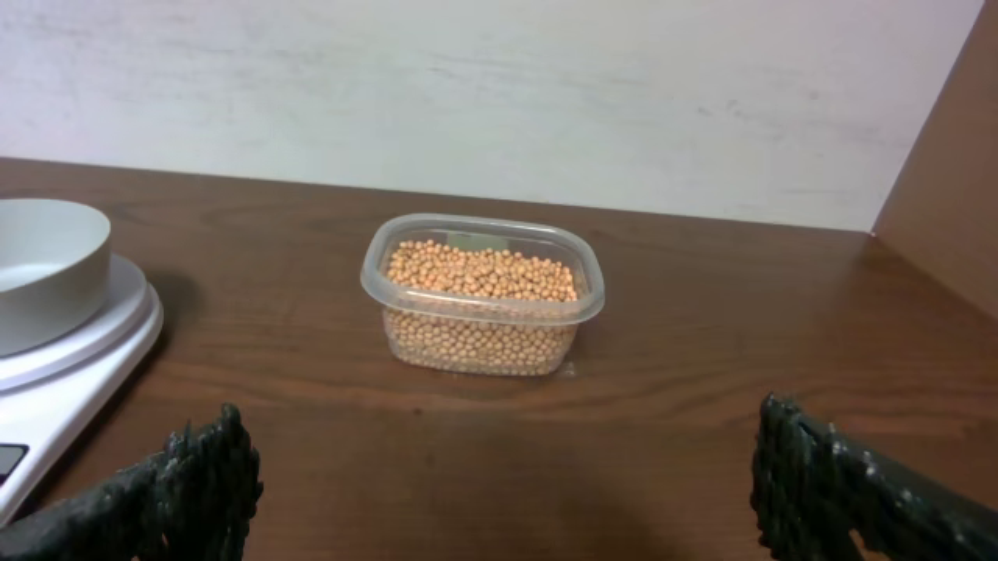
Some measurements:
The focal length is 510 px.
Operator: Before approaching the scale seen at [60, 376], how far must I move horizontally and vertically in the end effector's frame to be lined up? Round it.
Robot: You'd move 10 inches to the left and 4 inches down.
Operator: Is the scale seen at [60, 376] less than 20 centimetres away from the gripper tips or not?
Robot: No.
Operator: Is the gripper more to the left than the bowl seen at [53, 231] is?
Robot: No.
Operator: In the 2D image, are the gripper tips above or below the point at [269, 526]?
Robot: In the 2D image, the gripper tips are above the point at [269, 526].
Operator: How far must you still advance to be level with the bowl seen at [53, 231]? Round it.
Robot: 9 inches from the fingertips.
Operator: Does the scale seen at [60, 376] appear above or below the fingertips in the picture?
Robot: In the picture, the scale seen at [60, 376] is above the fingertips.
